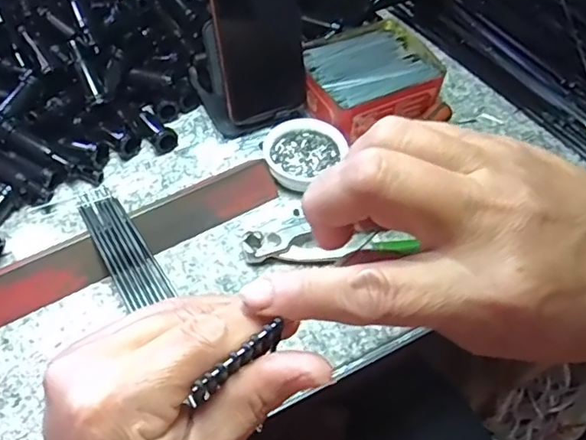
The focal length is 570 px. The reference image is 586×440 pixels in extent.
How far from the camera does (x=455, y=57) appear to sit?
0.633 metres

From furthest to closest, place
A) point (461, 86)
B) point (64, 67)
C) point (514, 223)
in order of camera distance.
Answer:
point (461, 86) → point (64, 67) → point (514, 223)

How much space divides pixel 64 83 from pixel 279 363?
439 millimetres

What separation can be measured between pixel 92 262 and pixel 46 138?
5.45 inches

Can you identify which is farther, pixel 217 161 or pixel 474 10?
pixel 474 10

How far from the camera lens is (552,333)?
177 millimetres

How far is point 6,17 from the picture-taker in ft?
1.734

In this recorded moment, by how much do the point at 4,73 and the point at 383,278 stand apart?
0.467 meters

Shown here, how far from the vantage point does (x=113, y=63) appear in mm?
536

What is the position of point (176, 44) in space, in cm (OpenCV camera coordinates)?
(-12.0, -18.1, 58.6)

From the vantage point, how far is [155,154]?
0.529m

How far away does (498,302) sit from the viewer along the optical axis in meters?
0.166

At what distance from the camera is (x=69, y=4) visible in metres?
0.528

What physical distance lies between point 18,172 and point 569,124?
50.7 centimetres

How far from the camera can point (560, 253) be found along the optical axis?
17.2cm

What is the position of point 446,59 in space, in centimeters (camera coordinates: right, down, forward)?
(16.9, -17.7, 63.9)

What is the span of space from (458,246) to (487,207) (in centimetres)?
1.4

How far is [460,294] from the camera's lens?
0.168 meters

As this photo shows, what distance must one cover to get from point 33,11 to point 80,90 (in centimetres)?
8.9

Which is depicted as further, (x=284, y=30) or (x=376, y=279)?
(x=284, y=30)

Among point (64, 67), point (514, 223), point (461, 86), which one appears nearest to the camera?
point (514, 223)

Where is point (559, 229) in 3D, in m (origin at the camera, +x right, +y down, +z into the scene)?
(0.081, 0.003, 0.174)

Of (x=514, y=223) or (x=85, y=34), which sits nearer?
(x=514, y=223)
